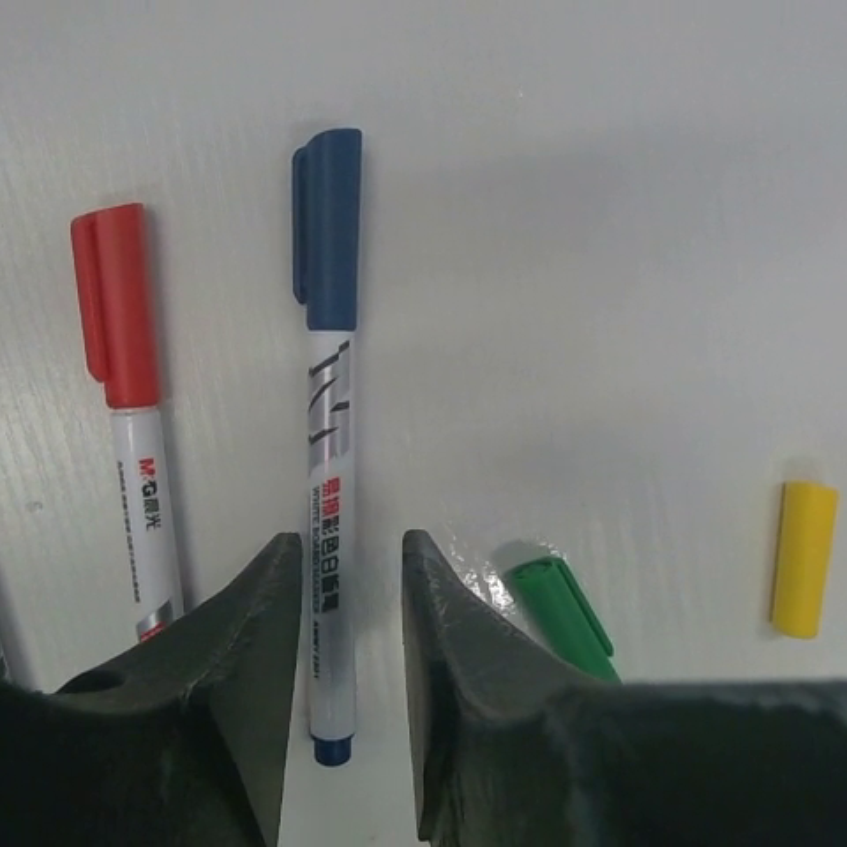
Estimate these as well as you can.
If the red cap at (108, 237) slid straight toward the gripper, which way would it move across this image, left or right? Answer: Right
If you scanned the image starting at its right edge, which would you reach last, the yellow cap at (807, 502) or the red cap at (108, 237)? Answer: The red cap
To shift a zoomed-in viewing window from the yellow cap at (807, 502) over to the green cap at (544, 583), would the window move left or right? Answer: Left
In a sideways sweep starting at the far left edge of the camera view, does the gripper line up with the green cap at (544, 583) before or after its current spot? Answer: After
